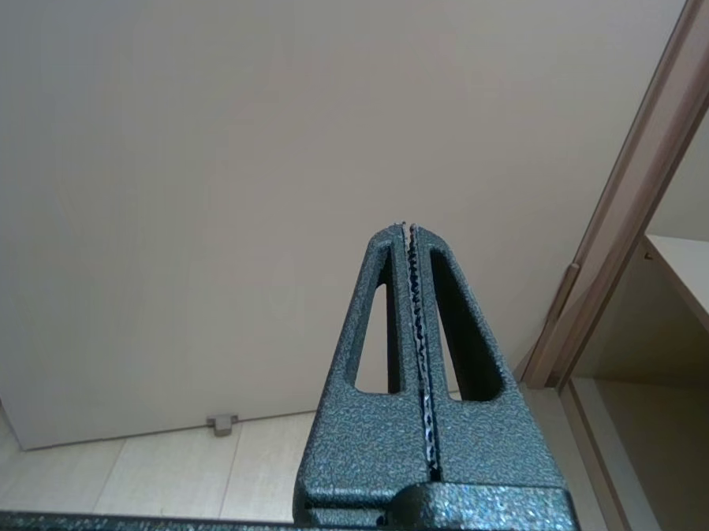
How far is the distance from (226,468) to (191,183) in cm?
48.5

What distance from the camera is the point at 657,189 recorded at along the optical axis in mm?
717

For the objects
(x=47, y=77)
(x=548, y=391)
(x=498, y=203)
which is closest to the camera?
(x=47, y=77)

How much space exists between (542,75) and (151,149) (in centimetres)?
48.0

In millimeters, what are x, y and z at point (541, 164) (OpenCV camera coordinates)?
(259, -141, 703)

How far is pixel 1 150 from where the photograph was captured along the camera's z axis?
0.555 metres

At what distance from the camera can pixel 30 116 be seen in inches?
21.26

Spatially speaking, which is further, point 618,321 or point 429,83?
point 618,321

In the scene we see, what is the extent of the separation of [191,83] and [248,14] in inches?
3.83

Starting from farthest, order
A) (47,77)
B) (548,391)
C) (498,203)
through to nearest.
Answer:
(548,391) > (498,203) > (47,77)

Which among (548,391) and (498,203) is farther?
(548,391)

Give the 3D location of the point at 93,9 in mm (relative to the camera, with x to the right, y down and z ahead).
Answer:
(-257, -253, 495)

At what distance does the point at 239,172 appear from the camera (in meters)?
0.627

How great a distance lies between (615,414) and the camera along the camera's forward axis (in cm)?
92.5

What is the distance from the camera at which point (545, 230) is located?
2.571ft

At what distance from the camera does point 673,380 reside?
99.0 cm

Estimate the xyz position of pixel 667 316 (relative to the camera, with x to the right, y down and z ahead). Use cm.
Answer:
(54.8, 8.9, 87.8)

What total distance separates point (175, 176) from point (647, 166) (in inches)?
24.96

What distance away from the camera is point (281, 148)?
0.619 m

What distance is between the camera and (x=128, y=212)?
629 millimetres

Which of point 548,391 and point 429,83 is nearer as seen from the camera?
point 429,83

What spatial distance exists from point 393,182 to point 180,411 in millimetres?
530

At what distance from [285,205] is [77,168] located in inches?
9.68
